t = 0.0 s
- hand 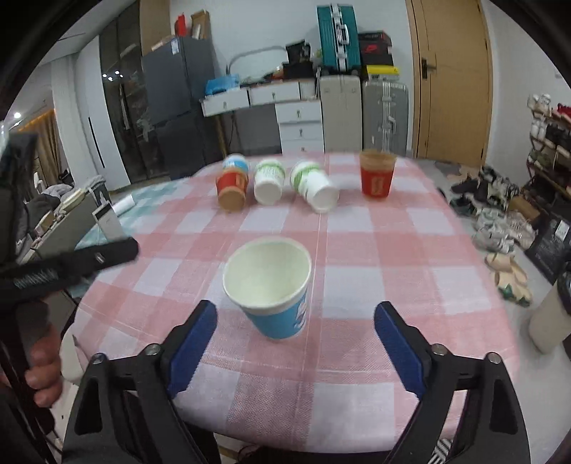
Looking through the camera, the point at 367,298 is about 24.0 cm away.
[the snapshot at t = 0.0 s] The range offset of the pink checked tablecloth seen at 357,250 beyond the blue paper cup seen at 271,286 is 9.9 cm.
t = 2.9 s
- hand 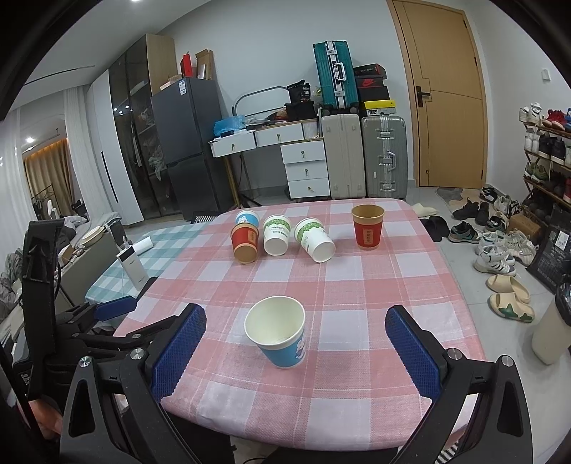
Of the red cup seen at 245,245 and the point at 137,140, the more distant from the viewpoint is the point at 137,140.
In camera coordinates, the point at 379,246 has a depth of 47.9 cm.
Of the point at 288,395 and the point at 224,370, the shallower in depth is the point at 288,395.
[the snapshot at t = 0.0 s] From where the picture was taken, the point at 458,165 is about 178.1 cm away.
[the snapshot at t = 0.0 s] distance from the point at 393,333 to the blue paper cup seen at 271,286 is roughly 13.5 cm
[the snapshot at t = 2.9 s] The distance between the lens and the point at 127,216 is 246.0 cm.
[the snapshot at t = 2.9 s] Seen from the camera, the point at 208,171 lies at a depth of 187.1 cm.
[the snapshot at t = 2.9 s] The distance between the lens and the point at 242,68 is 168.8 cm.
